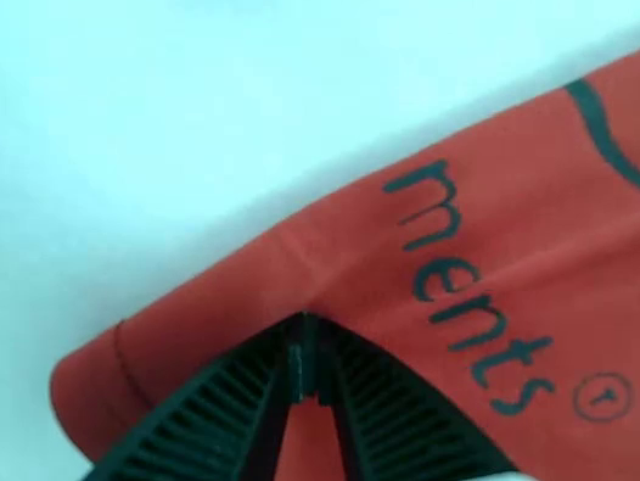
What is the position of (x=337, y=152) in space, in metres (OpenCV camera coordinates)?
(0.004, -0.020, 0.128)

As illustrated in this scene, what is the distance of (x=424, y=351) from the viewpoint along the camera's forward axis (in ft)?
0.45

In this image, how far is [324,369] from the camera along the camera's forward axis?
0.12m

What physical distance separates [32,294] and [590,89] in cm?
14.4

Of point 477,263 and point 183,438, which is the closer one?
point 183,438

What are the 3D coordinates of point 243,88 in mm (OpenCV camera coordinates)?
(-17, -34, 123)

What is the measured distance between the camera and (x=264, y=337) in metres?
0.12

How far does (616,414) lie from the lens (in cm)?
14.0

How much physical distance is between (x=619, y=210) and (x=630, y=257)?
0.042 ft

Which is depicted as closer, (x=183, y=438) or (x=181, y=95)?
(x=183, y=438)

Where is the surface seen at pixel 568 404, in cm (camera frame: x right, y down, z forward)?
(6.5, 4.3, 14.0)

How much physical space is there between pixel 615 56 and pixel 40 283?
0.15 m

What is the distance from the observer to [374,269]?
13.1 centimetres

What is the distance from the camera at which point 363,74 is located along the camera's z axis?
0.12 metres

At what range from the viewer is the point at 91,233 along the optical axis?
0.14 metres

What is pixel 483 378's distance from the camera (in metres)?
0.14

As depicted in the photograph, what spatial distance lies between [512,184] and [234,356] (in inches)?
2.80

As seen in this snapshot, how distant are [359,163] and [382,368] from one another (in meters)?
0.05

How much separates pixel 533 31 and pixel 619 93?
23mm

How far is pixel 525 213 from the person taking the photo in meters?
0.12

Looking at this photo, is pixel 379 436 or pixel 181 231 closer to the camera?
pixel 379 436
